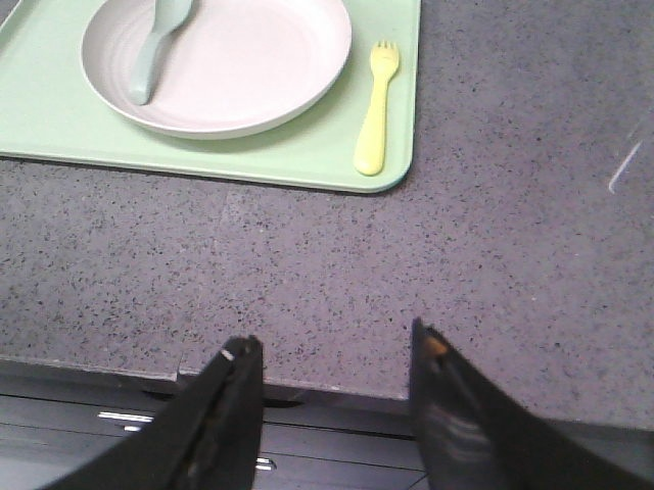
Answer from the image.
[request] If I poke the left side of the pale-yellow fork located at (377,107), as seen in the image, does it move closer to the muted-green spoon located at (156,46)?
[reply] No
[request] Reading the objects left to right like words in a sentence, does the muted-green spoon located at (156,46) come before or after the pale-yellow fork located at (377,107)?
[reply] Before
